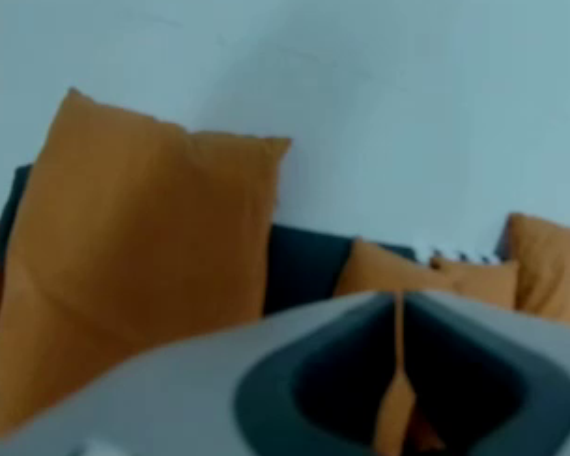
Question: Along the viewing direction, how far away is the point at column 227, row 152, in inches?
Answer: 15.5 in

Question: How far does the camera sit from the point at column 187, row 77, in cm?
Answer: 42.3 cm

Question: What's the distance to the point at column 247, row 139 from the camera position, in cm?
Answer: 41.7 cm

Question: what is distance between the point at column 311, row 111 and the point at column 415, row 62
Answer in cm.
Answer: 19.8 cm

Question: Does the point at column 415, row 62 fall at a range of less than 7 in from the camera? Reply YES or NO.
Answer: NO

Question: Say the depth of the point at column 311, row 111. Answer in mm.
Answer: 433 mm

